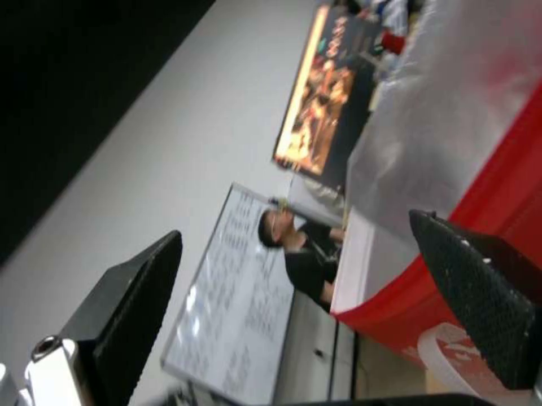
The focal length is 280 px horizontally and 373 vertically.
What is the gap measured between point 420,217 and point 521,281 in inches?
1.71

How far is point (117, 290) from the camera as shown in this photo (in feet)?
0.274

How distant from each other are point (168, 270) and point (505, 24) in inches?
13.53

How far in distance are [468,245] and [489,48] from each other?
0.949ft

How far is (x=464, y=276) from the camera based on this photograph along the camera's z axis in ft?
0.277

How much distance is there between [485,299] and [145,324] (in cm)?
10.2

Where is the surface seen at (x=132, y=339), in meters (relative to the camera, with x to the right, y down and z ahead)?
(-0.041, 0.030, 0.082)

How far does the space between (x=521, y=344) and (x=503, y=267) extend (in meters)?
0.015

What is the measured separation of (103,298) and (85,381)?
0.018 meters

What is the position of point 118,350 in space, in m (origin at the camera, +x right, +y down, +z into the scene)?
(-0.042, 0.030, 0.075)

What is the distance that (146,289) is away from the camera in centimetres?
9.0

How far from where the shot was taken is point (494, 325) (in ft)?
0.241

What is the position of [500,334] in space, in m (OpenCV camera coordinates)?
(0.061, 0.026, 0.072)

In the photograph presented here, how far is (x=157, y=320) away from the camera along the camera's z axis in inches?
3.84

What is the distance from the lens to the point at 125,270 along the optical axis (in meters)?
0.091

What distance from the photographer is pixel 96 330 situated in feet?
0.232

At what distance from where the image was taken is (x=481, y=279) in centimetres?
7.7

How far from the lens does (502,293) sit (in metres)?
0.071
